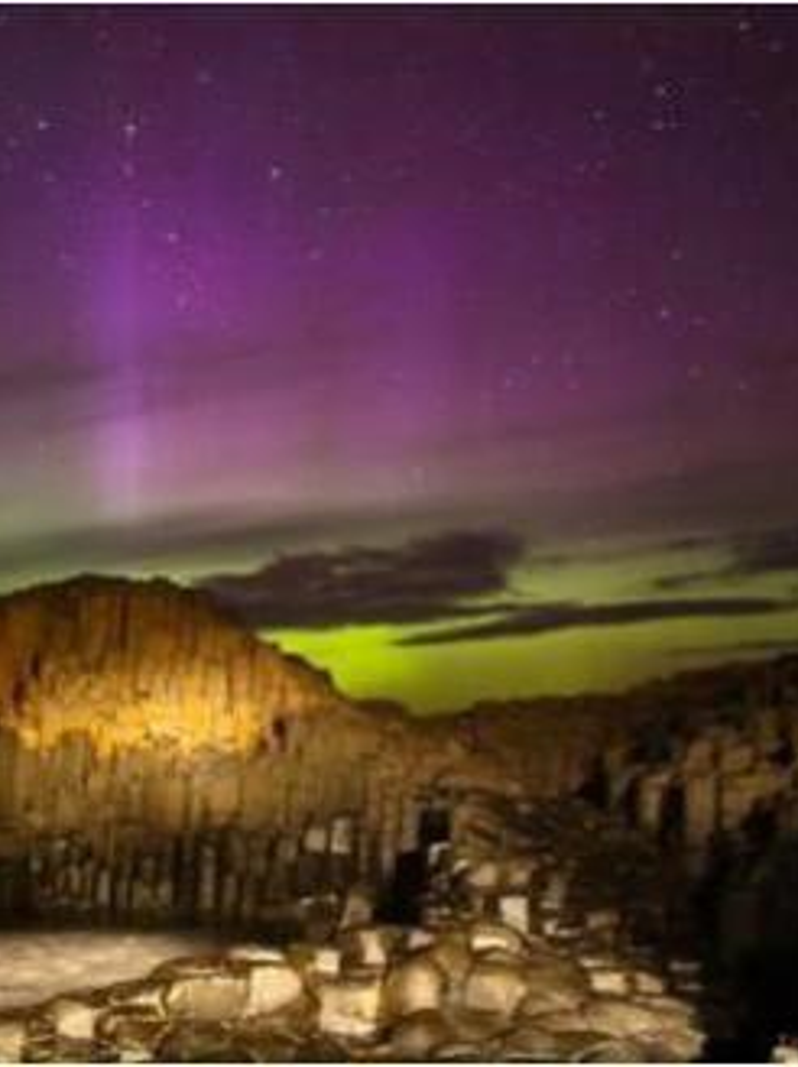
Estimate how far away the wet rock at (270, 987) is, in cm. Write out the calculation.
Edges: (247, 990), (302, 990)
True size ≈ 26.7 cm
Size in pixels = 302 - 247 = 55 px
Focal length ≈ 1940 px
Distance from the camera = focal length · true size / size in pixels = 1940 · 26.7 / 55 = 941.8 cm
